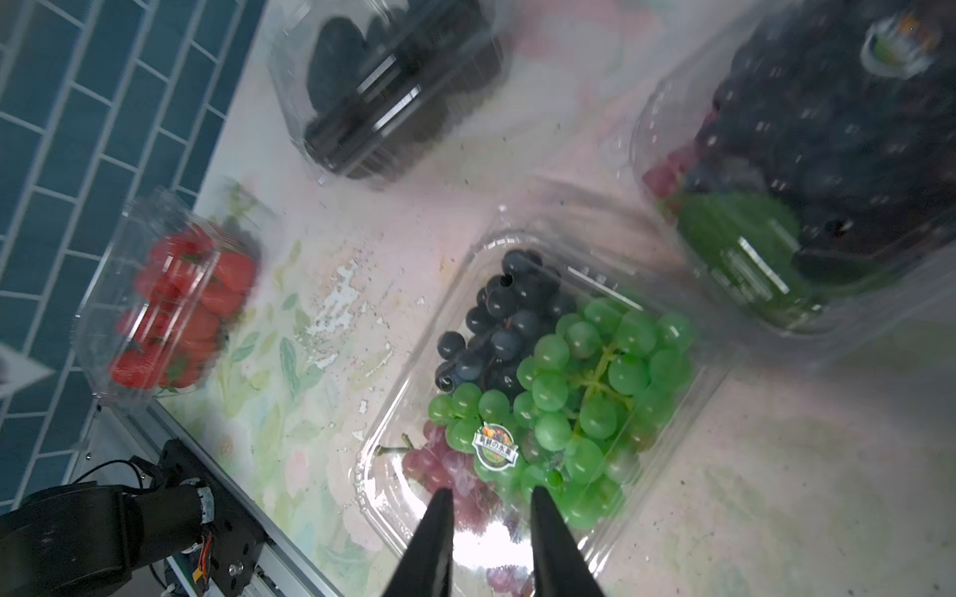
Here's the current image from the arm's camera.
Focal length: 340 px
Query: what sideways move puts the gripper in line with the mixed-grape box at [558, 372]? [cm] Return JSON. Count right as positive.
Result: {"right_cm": 3.9}
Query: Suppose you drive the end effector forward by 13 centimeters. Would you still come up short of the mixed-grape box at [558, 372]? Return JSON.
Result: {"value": false}
